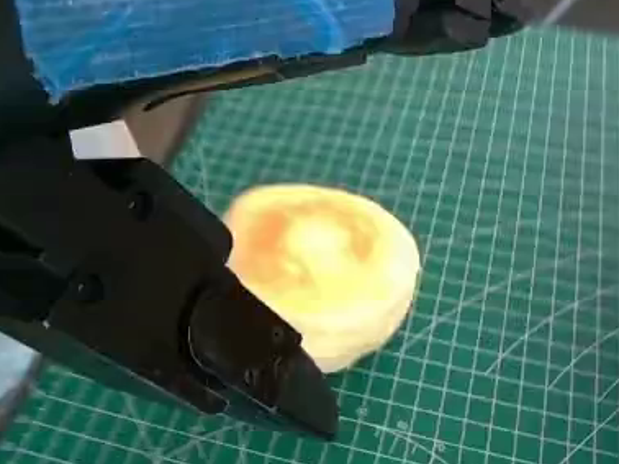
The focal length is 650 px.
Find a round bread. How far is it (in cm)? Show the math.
Pixel: (321, 266)
Edges: (260, 186), (394, 332)
Size in the image = √((394 − 260)² + (332 − 186)²) = 198 px
Actual size ≈ 7.4 cm
Depth = focal length × actual size / size in the image = 650 × 7.4 / 198 = 24.3 cm
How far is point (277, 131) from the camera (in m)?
0.331
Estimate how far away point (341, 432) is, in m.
0.234
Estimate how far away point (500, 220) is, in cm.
29.6
